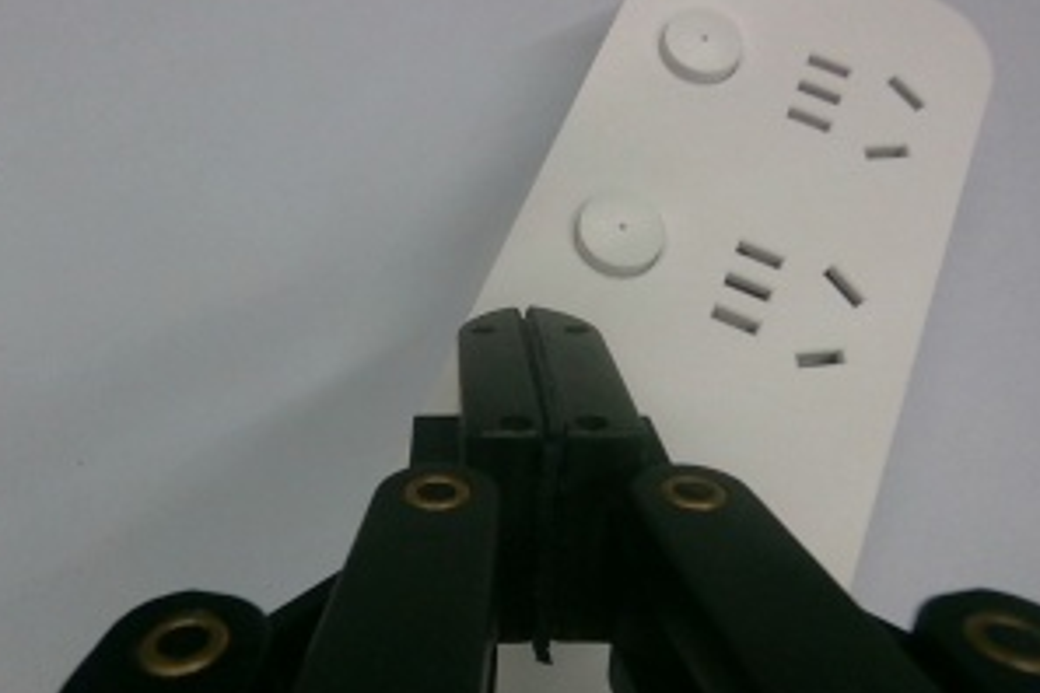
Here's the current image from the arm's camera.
- In normalised coordinates running from -1 at the right edge to +1 at the left edge, is the white plastic power strip's horizontal coordinate positive or negative?
- negative
- If you push the white plastic power strip toward the centre of the photo, on which side of it are you, left or right?
- right
